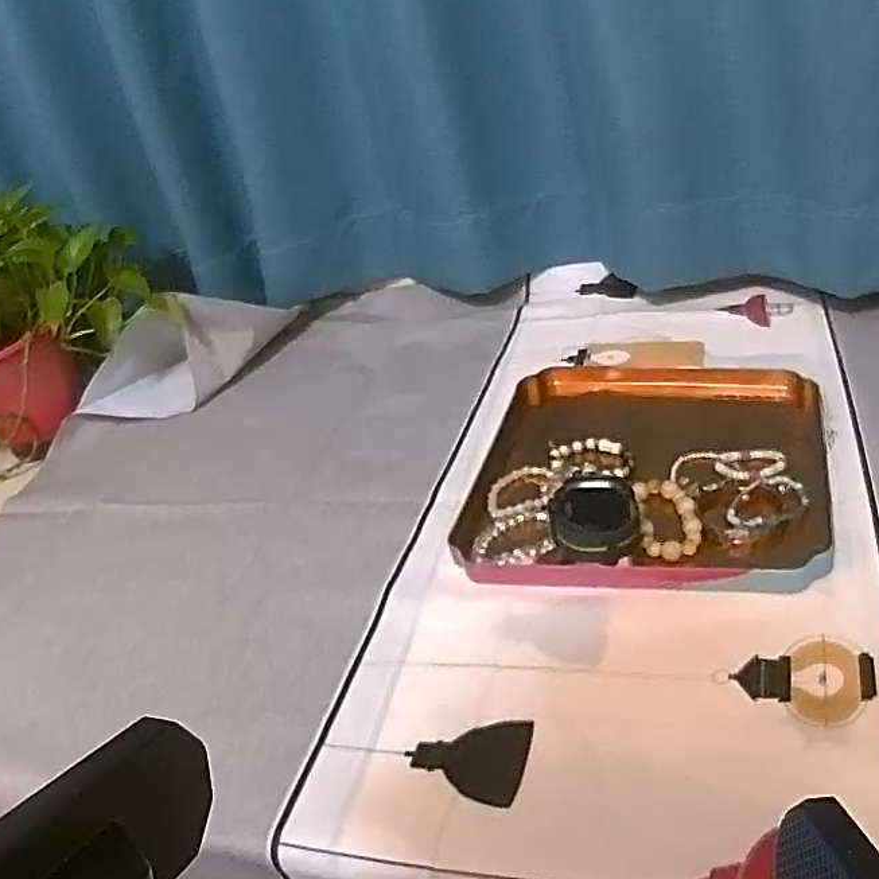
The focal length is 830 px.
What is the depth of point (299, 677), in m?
0.515
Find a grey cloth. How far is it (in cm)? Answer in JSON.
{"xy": [202, 567], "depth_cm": 63.2}
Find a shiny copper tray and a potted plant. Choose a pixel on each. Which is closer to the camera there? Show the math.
Shiny copper tray: pixel (665, 415), depth ≈ 65.2 cm
Potted plant: pixel (0, 306), depth ≈ 78.0 cm
Depths: 65.2 < 78.0
Closer to the camera: shiny copper tray
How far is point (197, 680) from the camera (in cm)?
53.3
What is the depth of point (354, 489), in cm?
66.9
